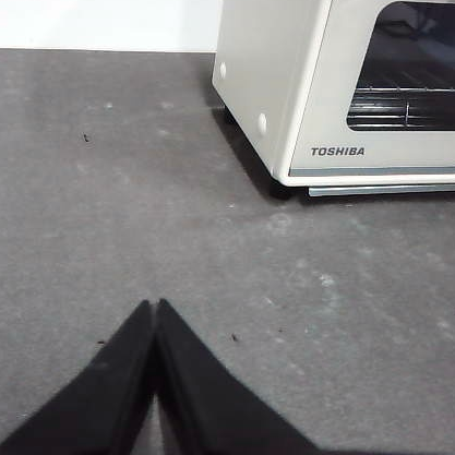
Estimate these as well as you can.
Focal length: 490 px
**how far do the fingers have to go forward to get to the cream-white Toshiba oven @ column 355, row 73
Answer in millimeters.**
232 millimeters

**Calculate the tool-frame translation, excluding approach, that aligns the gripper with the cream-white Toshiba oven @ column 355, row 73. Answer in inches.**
Right: 5.2 inches and up: 1.2 inches

